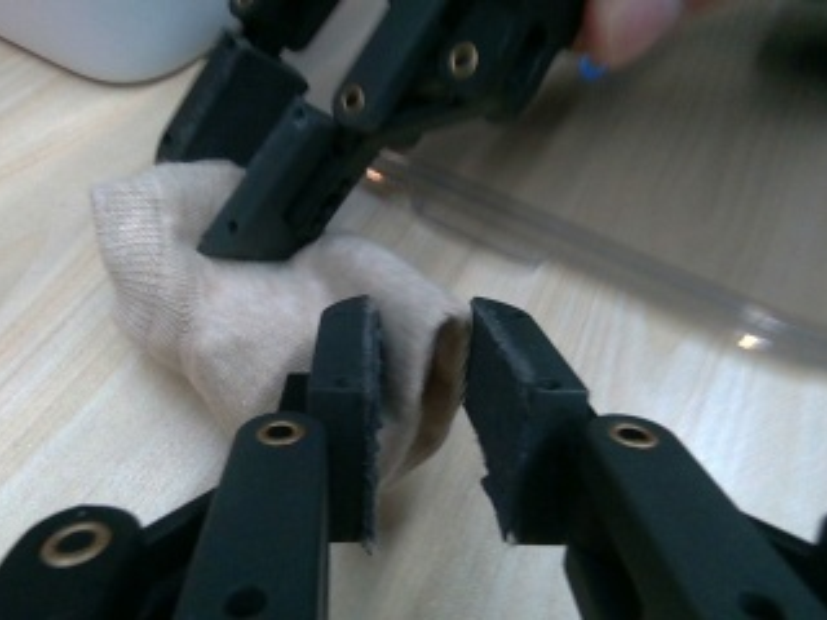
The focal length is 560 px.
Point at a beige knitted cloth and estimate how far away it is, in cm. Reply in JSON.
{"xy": [220, 316], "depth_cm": 9.7}
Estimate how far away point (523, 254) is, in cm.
16.6
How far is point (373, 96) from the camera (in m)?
0.10
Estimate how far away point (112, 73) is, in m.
0.19
